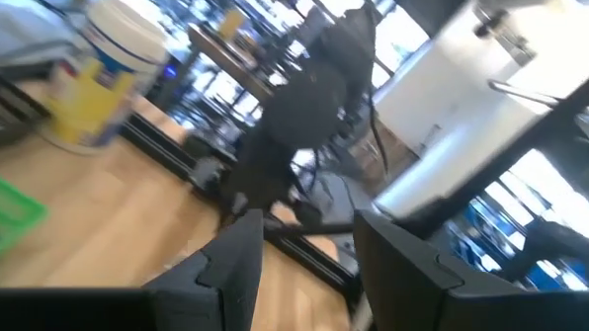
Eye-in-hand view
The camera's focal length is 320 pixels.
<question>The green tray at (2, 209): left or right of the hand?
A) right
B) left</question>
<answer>B</answer>
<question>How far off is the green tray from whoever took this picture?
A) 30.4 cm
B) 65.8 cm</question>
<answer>A</answer>
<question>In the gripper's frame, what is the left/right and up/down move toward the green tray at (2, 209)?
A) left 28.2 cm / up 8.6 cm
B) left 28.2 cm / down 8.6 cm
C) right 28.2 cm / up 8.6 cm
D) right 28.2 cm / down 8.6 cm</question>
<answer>B</answer>
